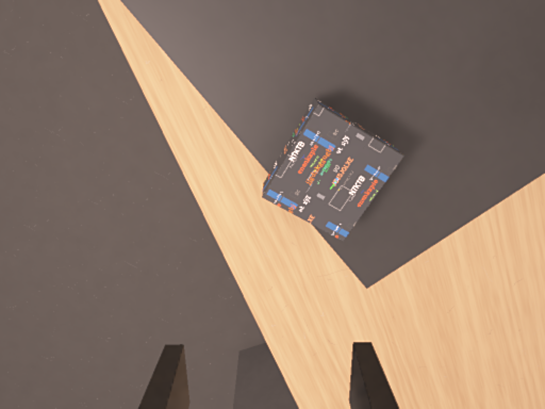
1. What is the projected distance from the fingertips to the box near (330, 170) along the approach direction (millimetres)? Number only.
247
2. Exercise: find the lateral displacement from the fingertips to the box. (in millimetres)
53 to the right
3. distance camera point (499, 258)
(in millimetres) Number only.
445
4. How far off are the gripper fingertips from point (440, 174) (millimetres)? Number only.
331
